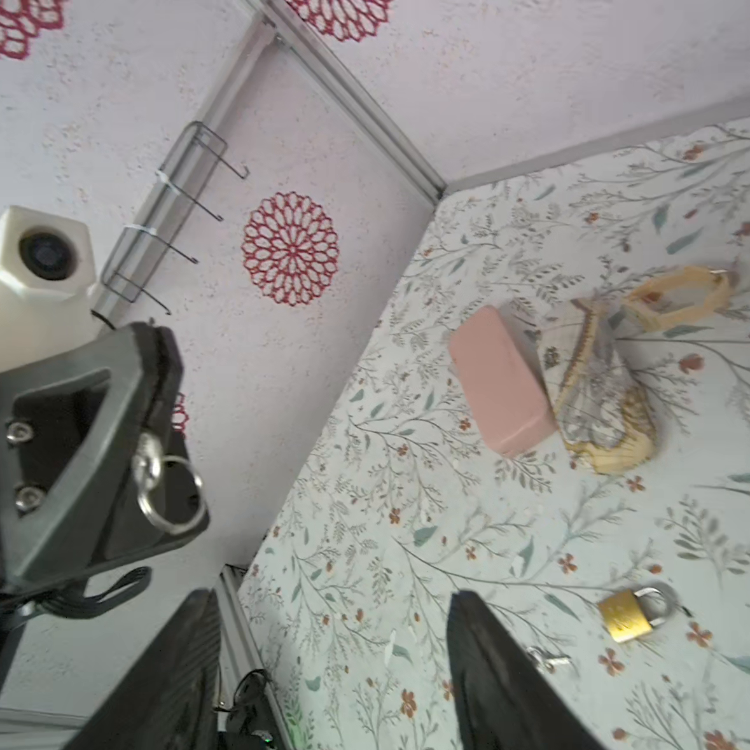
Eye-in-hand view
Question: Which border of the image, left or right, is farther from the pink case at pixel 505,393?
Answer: left

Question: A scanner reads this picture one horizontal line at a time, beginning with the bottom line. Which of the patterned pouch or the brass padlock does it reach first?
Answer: the brass padlock

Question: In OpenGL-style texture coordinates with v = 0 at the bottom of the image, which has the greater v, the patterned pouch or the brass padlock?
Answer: the patterned pouch

